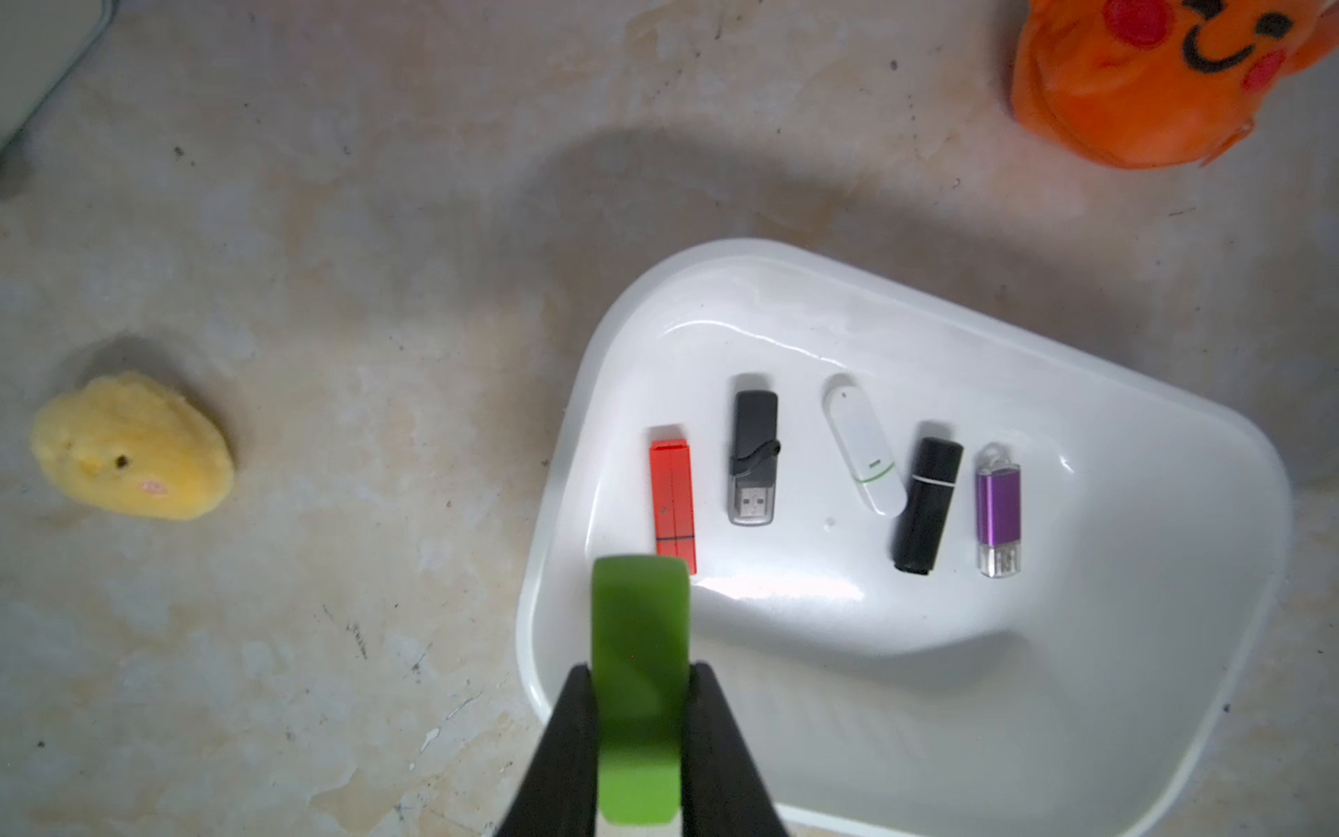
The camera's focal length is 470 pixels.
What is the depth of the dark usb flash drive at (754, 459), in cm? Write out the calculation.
Physical size ≈ 5.6 cm
Opposite edges: (748, 525), (761, 390)
Apparent size = sqrt((761 - 748)^2 + (525 - 390)^2) = 136 px
Depth = focal length * physical size / apparent size = 470 * 5.6 / 136 = 19.4 cm
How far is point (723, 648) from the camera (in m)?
0.22
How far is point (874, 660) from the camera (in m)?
0.22
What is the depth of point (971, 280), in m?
0.20
